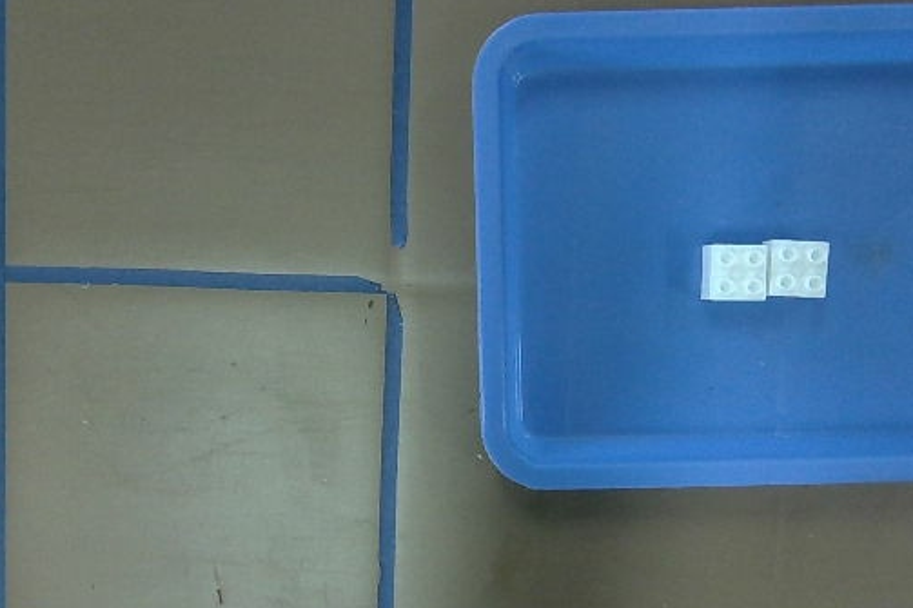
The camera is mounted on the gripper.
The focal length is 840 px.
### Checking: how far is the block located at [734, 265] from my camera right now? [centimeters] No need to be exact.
Roughly 48 cm.

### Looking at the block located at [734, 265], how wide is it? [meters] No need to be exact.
Just about 0.04 m.

